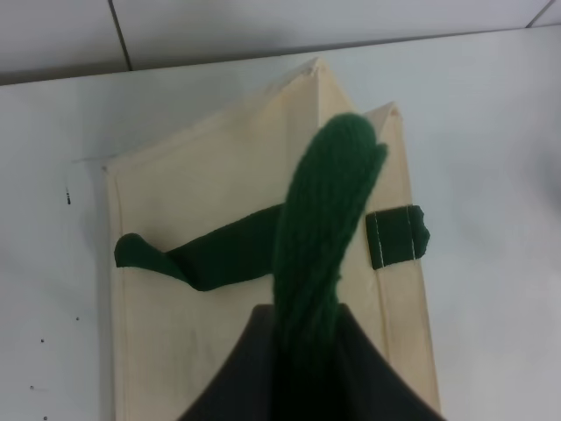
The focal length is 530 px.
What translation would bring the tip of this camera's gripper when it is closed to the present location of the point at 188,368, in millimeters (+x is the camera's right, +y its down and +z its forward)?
(-75, 84, 272)

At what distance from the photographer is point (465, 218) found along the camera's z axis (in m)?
0.471

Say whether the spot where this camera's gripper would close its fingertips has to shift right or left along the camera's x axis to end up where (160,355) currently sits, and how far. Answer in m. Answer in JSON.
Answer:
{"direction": "left", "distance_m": 0.098}

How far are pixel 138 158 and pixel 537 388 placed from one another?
0.383 m

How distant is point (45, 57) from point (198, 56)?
0.424ft

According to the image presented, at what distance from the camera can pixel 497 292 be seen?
461 mm

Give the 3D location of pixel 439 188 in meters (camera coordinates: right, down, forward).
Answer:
(0.136, -0.024, 0.473)

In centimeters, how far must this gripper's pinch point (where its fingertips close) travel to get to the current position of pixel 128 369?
32.5

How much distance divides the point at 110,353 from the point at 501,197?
1.171ft

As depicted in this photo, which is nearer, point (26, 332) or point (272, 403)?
point (272, 403)

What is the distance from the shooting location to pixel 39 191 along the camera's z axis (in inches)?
16.82

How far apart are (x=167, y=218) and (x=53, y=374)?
0.472ft

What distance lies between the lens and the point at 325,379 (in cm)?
9.9

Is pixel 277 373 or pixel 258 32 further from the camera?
pixel 258 32

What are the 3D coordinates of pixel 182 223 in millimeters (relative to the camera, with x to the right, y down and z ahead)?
(-81, 7, 417)

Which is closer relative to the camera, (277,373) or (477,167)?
(277,373)

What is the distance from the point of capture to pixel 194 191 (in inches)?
16.51

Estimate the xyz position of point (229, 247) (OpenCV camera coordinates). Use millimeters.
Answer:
(-40, 23, 371)

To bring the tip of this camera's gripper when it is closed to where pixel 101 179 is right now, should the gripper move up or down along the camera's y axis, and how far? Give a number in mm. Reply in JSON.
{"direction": "up", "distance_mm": 59}

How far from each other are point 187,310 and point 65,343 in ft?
0.323

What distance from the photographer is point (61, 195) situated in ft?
1.408

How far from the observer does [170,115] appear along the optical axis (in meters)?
0.455

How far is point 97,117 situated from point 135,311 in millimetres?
165

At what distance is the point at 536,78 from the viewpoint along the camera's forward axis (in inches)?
20.19

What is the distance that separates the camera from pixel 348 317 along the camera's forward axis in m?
0.111
